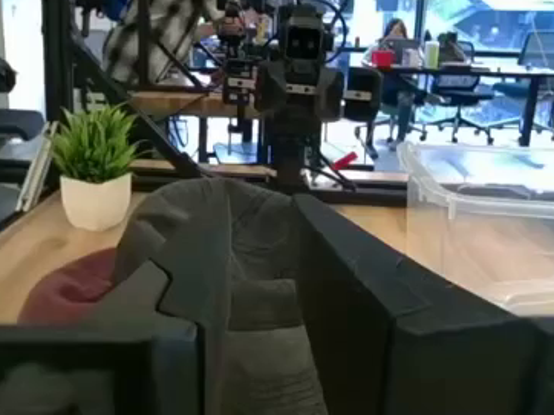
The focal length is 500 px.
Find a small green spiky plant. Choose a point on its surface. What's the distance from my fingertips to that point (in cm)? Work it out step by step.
Where the fingertips would meet: at (272, 225), depth ≈ 10.9 cm
Small green spiky plant: at (94, 152), depth ≈ 61.7 cm
Forward = object depth − fingertip depth = 61.7 − 10.9 = 50.8 cm
Right of the fingertips ≈ -17.1 cm
Down from the fingertips ≈ -0.4 cm
Distance = √(forward² + right² + down²) = √(50.8² + (-17.1)² + (-0.4)²) = 53.6 cm
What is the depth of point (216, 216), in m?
0.094
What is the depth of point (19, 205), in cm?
71.8
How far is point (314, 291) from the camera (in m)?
0.087
